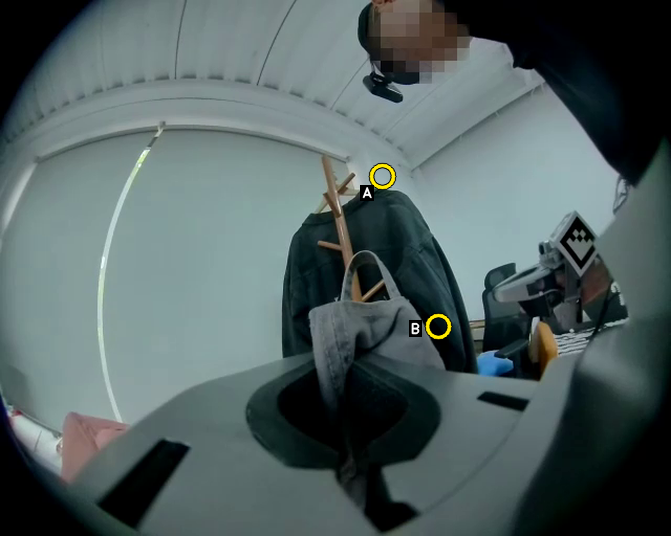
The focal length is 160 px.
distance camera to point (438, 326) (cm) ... 31
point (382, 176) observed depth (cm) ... 143
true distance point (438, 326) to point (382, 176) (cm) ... 156
